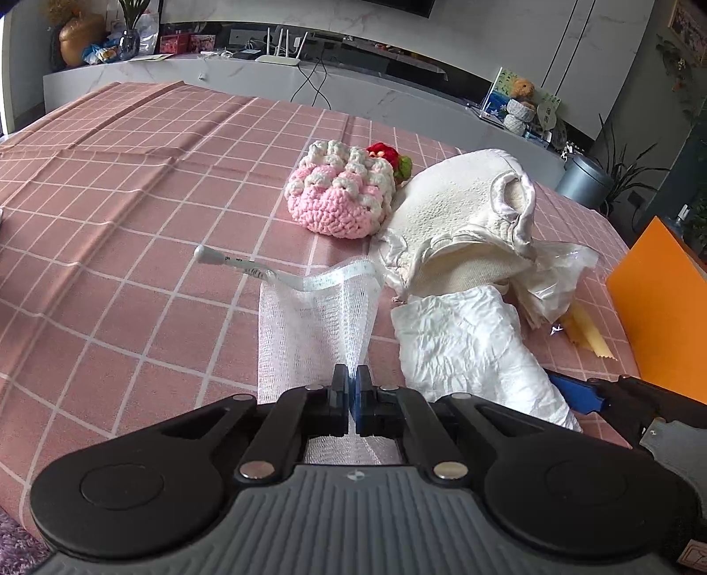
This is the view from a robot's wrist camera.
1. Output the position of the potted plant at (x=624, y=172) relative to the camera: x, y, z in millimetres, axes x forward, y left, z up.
(1369, -1602, 731)
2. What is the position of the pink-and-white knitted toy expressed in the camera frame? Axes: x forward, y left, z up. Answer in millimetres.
(226, 11, 73)
